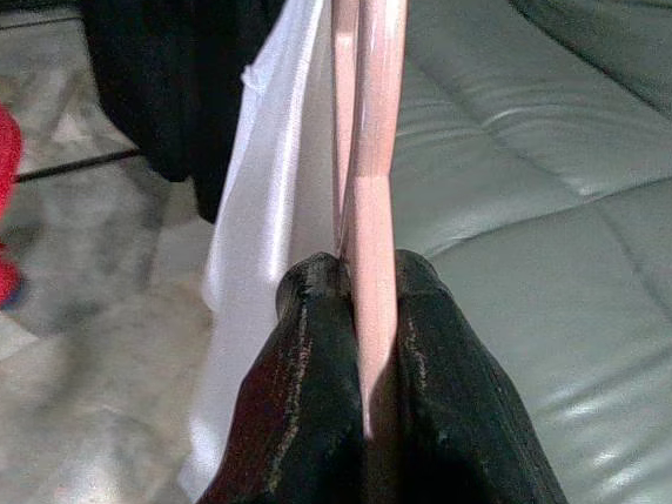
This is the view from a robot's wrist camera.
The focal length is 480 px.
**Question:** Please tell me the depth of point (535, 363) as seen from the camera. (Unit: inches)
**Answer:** 16.9 inches

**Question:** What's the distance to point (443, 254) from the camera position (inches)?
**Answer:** 19.3 inches

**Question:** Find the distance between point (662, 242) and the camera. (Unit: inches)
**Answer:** 22.1 inches

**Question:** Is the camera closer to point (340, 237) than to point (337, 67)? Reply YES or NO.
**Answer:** YES

